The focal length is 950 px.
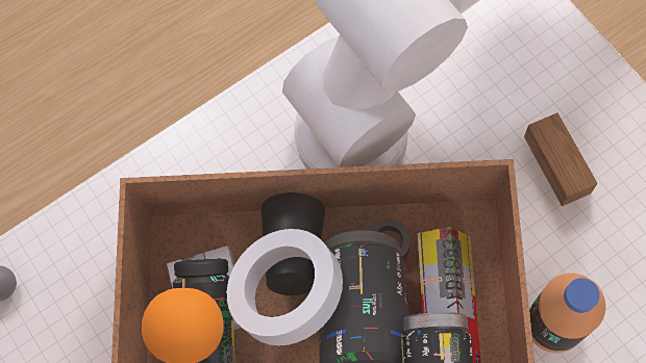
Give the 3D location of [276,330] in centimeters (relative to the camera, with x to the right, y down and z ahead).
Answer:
(-4.4, 14.1, 90.1)

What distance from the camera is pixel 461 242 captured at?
100.5cm

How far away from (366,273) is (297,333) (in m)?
0.093

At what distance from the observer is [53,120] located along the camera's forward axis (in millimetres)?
2017

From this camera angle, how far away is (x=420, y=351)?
2.869 ft

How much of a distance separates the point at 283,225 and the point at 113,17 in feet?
4.087

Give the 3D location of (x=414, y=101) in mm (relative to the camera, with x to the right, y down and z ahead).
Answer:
(107, -94, 1109)

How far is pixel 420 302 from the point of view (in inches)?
40.54

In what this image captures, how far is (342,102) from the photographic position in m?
0.946

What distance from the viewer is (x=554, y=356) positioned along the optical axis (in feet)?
3.299

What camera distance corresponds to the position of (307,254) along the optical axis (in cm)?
93.2

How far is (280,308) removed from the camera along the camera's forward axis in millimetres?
1037

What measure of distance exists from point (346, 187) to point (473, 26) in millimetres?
280

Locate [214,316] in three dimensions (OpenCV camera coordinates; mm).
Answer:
(-103, 128, 898)

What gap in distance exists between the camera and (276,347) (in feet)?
3.359
